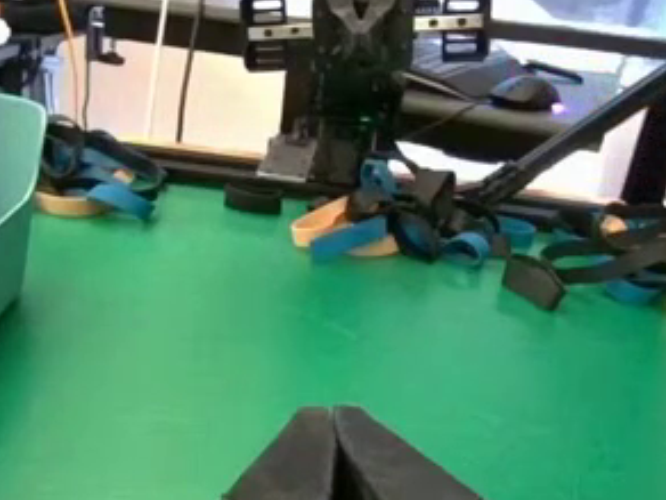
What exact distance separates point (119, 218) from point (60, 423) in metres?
0.303

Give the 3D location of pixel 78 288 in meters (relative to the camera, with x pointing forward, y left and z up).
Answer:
(0.491, 0.174, -0.027)

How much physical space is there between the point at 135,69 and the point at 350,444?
1.193 meters

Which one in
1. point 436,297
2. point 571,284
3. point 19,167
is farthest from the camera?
point 571,284

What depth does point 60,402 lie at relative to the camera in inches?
14.42

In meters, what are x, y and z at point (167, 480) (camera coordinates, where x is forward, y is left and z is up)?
(0.324, 0.076, -0.105)

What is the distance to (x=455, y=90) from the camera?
1.028 m

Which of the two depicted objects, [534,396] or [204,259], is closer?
[534,396]

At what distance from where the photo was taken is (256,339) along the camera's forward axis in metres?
0.462

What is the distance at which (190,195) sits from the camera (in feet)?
2.312

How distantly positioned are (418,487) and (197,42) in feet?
3.570

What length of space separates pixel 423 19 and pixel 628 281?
0.261m

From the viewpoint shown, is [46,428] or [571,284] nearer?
[46,428]

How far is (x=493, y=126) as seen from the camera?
97.8 centimetres

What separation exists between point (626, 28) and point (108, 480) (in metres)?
3.277

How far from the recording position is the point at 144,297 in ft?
1.623

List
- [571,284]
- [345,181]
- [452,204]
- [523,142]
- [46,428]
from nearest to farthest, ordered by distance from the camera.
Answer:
[46,428] < [571,284] < [452,204] < [345,181] < [523,142]

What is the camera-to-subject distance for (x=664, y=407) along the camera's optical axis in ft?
1.497

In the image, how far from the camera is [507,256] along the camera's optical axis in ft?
1.998

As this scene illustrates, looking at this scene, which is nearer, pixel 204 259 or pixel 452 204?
pixel 204 259

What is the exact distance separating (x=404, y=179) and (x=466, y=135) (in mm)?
353

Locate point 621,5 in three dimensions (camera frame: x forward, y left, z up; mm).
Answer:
(3135, -1140, 966)

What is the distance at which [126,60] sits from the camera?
3.995 feet
